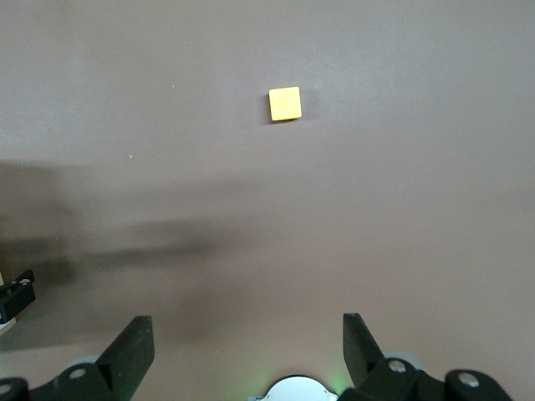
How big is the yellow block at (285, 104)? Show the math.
True size ≈ 5.2 cm
Edge pixels: (269, 106), (301, 103)
Size in the image = √((301 − 269)² + (106 − 103)²) = 32 px
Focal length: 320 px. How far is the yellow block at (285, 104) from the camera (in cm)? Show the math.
Depth = focal length × true size ÷ size in the image = 320 × 5.2 ÷ 32 = 52.0 cm
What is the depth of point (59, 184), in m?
0.614
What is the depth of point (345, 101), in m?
0.575
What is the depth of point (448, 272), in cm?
63.8
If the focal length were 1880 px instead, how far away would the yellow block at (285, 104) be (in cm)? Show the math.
Depth = focal length × true size ÷ size in the image = 1880 × 5.2 ÷ 32 = 305.5 cm
